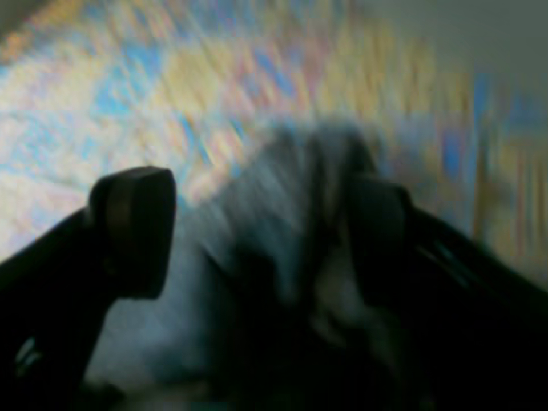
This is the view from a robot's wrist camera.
### 10 centimeters — is the spot at (236, 179) closer than that to the camera?
no

### For the spot at (434, 119) and the spot at (169, 164), whose distance to the camera is larger?
the spot at (169, 164)

### How far is the spot at (542, 171) located from the spot at (434, 119)? Use cm.
5.8 centimeters

### Roughly how far is the spot at (406, 161) from the spot at (80, 170) in the actual scene? Use cm.
28.2 centimeters

